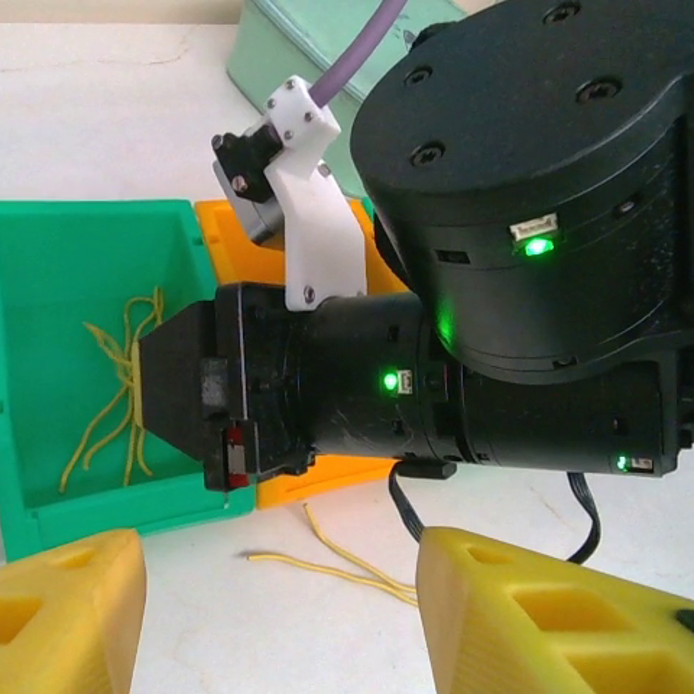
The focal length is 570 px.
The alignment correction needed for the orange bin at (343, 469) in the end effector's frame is 3.7 centimeters right and 12.7 centimeters down.
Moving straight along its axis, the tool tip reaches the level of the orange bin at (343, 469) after 18.7 centimeters.
